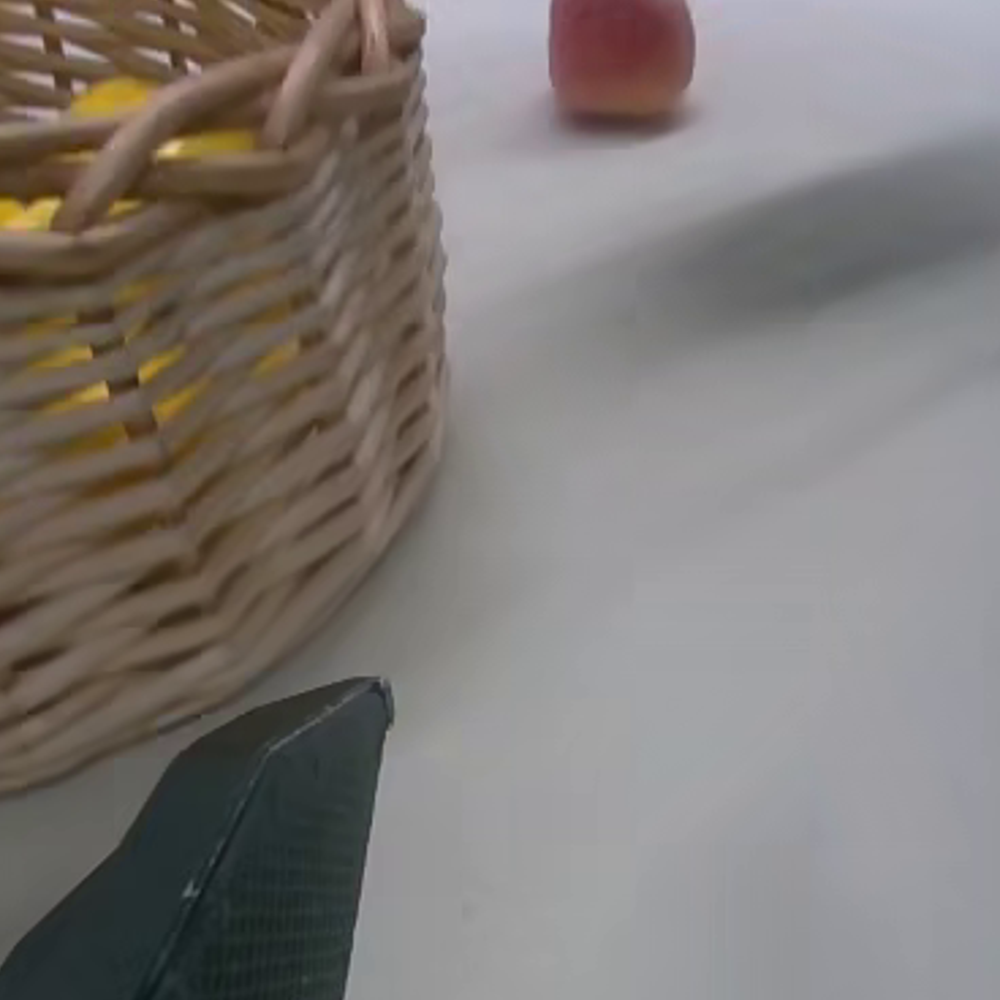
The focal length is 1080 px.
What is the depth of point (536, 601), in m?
0.22
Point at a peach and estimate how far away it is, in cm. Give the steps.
Location: (620, 39)
Opposite edges: (550, 51), (694, 51)
Span in pixels = 694 - 550 = 144 px
True span ≈ 5.3 cm
Distance = focal length · true span / span in pixels = 1080 · 5.3 / 144 = 39.8 cm
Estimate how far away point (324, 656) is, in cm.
21.0
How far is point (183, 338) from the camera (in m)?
0.15
